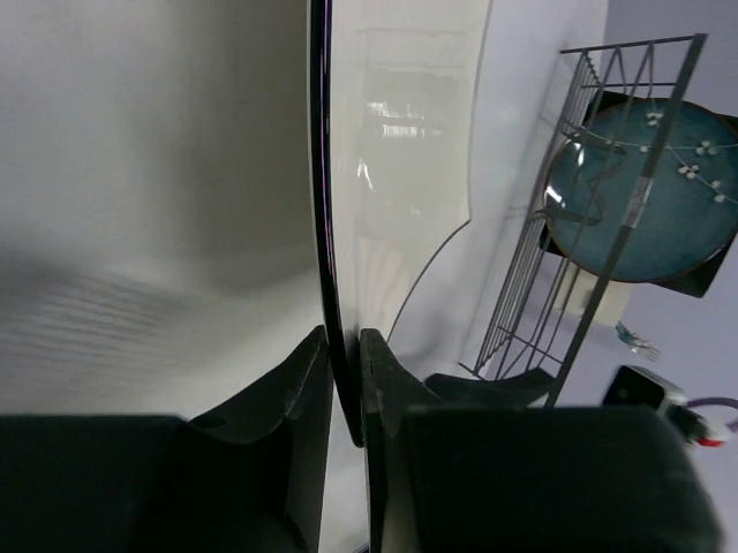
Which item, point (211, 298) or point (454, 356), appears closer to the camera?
point (211, 298)

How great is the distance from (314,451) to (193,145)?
0.310 ft

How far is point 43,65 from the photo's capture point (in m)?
0.096

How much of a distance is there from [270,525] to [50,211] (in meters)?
0.091

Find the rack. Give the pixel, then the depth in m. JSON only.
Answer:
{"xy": [600, 242], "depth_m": 0.544}

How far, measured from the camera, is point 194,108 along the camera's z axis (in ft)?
0.427

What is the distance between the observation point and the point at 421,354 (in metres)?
0.409

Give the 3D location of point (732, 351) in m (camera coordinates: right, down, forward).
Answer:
(0.579, 0.107, 0.699)

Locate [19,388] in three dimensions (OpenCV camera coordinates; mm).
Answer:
(-90, 28, 117)

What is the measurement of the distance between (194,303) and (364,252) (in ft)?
0.205

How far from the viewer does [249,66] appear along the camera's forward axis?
5.55 inches

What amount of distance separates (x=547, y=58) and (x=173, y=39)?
1.281ft

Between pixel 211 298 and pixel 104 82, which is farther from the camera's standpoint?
pixel 211 298

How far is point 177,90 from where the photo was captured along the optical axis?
124 millimetres

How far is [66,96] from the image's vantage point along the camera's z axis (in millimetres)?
102

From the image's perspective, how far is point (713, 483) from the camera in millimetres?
690

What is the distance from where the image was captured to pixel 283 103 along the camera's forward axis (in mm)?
158

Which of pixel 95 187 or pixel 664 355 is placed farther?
pixel 664 355
